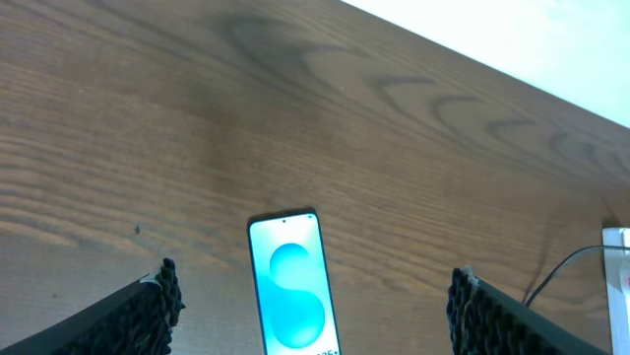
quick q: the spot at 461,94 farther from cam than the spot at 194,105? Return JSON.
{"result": true}
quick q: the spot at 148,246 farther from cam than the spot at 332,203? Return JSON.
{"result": false}
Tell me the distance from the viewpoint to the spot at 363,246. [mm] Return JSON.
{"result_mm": 363}
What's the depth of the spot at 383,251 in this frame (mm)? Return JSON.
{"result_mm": 371}
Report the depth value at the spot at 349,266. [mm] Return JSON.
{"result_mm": 353}
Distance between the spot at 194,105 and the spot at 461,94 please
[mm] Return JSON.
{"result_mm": 366}
